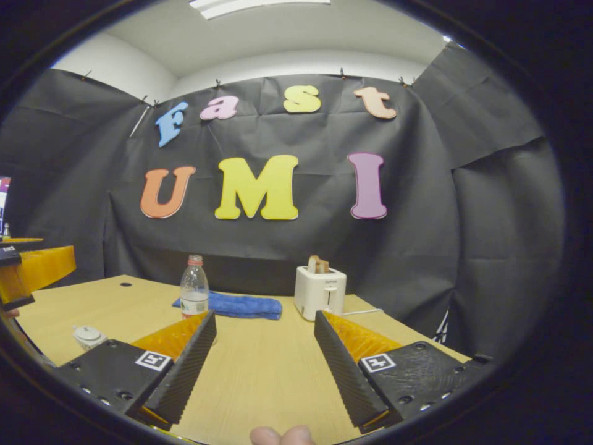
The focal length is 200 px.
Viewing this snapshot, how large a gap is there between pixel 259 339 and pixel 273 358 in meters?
0.09

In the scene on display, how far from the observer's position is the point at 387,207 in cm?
77.6

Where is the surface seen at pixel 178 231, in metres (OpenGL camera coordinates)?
(-0.519, -0.035, -0.792)

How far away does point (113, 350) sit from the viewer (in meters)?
0.04

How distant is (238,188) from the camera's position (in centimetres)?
82.6

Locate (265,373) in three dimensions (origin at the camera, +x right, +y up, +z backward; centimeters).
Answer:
(-4.1, -29.4, -25.6)

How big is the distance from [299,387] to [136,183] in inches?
47.08

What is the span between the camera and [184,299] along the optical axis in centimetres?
31.1

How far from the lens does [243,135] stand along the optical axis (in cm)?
86.2

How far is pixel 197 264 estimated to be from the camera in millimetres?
350

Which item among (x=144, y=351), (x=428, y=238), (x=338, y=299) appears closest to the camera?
(x=144, y=351)

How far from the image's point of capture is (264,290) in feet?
2.54

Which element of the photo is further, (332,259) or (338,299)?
(332,259)

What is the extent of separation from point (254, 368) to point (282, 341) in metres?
0.13

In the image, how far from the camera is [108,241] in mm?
762

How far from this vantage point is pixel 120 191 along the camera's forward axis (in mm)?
815

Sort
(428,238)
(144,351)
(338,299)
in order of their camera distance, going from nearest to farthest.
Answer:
(144,351)
(338,299)
(428,238)

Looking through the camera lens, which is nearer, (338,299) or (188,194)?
(338,299)

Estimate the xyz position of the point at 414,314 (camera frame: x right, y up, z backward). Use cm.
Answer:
(54.1, -42.7, -69.9)

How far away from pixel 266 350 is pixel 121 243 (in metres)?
1.00

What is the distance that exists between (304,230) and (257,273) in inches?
10.54

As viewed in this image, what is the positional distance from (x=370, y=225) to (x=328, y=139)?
455 millimetres

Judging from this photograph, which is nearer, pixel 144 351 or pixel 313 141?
pixel 144 351
